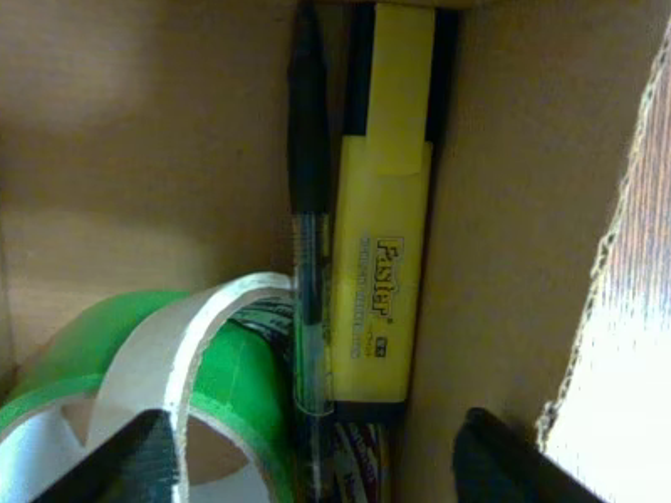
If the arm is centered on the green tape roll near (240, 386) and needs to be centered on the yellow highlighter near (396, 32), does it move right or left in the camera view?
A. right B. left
A
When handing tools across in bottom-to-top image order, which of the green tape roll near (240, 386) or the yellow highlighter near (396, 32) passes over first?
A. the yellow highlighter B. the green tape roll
B
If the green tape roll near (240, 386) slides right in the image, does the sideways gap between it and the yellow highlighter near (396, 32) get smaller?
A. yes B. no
A
